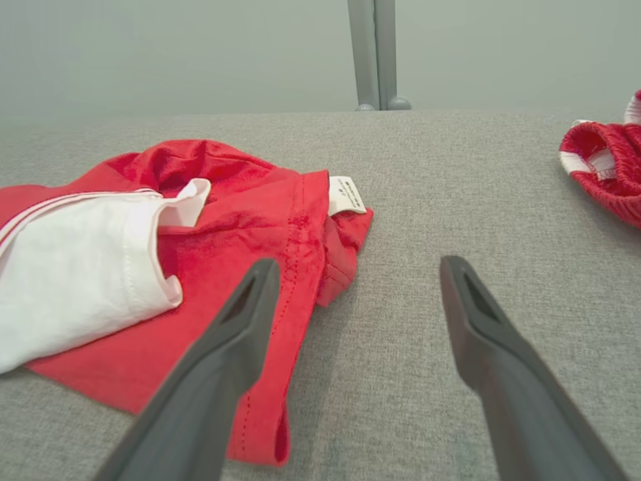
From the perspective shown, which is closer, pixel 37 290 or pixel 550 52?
pixel 37 290

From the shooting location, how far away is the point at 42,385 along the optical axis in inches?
7.29

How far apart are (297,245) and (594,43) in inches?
25.00

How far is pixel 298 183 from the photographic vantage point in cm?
19.3

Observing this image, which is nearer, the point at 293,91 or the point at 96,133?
the point at 96,133

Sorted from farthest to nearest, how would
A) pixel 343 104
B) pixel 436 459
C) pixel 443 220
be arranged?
pixel 343 104
pixel 443 220
pixel 436 459

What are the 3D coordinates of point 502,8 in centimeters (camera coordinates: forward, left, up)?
(55.2, -25.9, 33.0)

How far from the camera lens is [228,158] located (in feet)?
0.878

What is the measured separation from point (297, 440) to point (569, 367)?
0.110 meters

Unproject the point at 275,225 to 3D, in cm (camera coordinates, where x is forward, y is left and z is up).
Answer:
(17.0, 1.8, 0.6)

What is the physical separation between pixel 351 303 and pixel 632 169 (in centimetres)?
16.7

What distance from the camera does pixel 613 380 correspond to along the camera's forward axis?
14.8 centimetres

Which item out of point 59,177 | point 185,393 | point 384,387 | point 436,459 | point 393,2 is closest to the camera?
point 185,393

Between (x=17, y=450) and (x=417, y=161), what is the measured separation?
26.2 centimetres

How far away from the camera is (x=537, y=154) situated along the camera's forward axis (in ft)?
0.878

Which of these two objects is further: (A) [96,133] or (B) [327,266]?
(A) [96,133]

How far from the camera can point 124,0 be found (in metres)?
0.642

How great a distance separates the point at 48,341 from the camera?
7.05 inches

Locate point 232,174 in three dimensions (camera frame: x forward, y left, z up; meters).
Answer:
(0.270, 0.058, 0.043)

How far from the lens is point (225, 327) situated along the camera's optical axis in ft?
0.276

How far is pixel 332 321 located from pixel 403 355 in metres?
0.036

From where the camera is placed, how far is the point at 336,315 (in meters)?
0.187

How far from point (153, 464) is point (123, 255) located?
0.129 m
